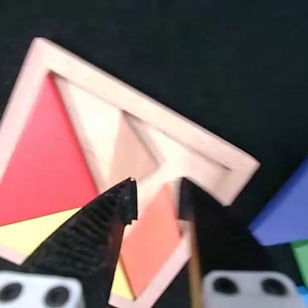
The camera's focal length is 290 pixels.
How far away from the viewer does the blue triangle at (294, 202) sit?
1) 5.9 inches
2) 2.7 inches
1) 5.9 inches
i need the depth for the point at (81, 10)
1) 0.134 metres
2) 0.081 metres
1) 0.134 metres
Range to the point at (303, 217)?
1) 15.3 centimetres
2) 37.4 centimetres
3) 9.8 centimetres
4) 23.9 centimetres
1) 15.3 centimetres
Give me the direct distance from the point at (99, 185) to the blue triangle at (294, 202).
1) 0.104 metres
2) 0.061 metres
1) 0.104 metres
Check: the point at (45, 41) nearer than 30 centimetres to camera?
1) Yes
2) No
1) Yes
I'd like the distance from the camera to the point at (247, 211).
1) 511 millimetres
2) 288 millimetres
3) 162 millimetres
3) 162 millimetres
